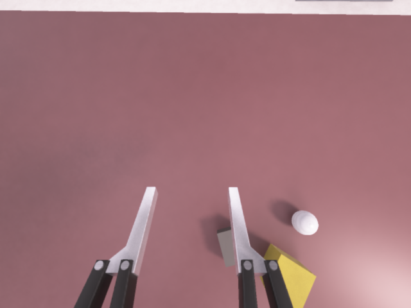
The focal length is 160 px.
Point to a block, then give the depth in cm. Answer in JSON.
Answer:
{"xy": [226, 246], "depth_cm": 20.4}

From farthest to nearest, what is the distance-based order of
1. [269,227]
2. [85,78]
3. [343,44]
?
[85,78] > [343,44] > [269,227]

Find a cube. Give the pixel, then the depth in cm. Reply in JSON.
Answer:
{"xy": [292, 275], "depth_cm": 17.5}

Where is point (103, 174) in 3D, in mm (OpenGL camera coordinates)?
(-164, -34, -262)

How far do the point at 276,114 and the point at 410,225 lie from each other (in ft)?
0.729

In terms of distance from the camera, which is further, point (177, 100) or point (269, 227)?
point (177, 100)

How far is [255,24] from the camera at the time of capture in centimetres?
30.3

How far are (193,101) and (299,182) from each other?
208 millimetres

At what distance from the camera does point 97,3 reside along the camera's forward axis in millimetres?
1652

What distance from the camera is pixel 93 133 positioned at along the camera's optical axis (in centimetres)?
28.1

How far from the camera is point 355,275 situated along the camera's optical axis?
0.202 metres

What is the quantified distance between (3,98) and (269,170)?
0.512 m

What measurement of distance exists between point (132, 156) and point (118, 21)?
292 mm

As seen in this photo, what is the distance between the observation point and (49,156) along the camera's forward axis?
278 mm

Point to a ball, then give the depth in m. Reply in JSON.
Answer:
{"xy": [304, 222], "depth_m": 0.196}

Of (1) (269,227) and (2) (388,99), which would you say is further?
(2) (388,99)

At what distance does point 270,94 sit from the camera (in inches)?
10.57

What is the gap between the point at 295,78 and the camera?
0.271m

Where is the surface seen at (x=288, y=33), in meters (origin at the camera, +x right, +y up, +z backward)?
(0.150, 0.217, -0.292)

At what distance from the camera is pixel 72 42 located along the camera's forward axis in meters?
0.334
